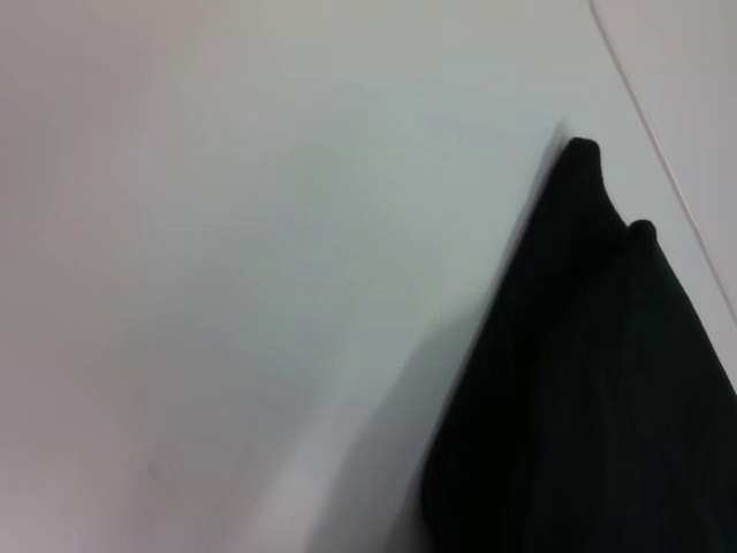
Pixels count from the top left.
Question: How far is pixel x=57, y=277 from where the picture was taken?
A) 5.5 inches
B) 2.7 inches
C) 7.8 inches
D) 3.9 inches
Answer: A) 5.5 inches

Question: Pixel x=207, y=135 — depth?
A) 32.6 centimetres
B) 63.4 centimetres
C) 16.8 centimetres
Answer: C) 16.8 centimetres

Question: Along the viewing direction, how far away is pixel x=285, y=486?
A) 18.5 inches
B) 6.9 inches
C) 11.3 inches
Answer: B) 6.9 inches

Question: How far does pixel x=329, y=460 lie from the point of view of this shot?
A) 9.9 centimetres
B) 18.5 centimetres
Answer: B) 18.5 centimetres

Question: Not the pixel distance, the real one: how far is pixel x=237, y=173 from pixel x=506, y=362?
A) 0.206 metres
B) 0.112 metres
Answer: B) 0.112 metres

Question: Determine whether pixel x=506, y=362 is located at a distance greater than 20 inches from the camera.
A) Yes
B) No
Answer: B) No

